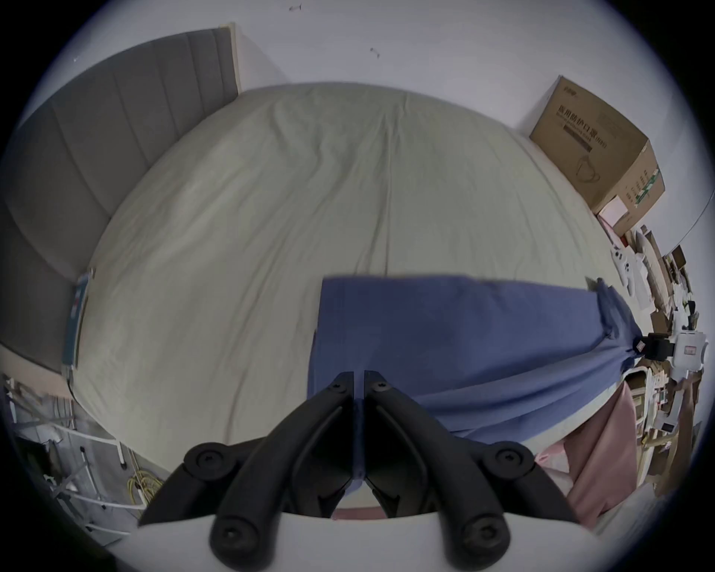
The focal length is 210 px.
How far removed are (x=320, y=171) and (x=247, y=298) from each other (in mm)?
203

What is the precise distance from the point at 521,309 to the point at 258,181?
14.71 inches

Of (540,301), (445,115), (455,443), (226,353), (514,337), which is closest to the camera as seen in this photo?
(455,443)

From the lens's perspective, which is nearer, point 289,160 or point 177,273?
point 177,273

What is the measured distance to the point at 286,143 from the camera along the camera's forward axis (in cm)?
30.3

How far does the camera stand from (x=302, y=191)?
0.25m

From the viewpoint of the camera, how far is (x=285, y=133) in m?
0.32

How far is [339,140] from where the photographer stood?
0.32m

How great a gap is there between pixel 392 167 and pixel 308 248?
0.20 meters

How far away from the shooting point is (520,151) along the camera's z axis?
50.2cm

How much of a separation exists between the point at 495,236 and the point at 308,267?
9.98 inches

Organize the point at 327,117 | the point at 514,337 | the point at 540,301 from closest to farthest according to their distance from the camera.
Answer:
1. the point at 514,337
2. the point at 540,301
3. the point at 327,117

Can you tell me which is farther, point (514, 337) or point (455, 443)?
point (514, 337)

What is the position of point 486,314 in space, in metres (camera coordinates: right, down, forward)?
(0.127, 0.027, 0.184)

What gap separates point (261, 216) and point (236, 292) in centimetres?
9.7

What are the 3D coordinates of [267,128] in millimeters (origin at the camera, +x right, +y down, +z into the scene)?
(-189, -332, 336)

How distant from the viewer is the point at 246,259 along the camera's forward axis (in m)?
0.19

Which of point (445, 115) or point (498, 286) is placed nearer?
point (498, 286)

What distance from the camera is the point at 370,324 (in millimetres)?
171

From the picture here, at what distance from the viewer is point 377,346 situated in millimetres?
161

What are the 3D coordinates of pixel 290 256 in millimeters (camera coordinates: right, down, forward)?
(-66, -31, 200)

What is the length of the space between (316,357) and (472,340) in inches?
5.30

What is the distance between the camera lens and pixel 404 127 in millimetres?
387
